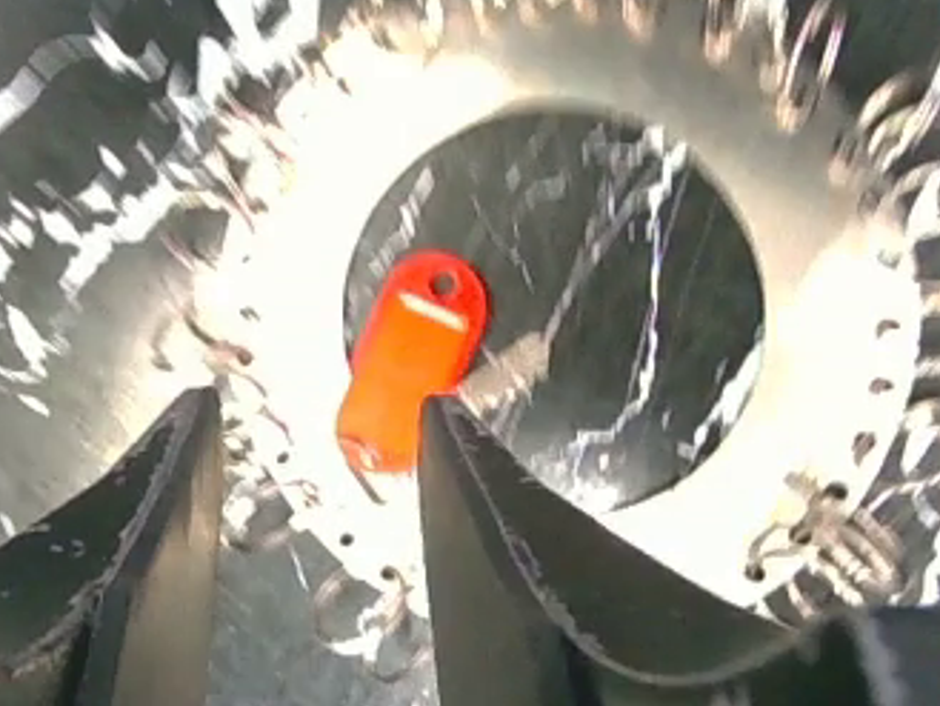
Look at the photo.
For alignment with the red key, the direction of travel is right.
The forward offset of the red key from the gripper's fingertips along the approach axis is 5.7cm.
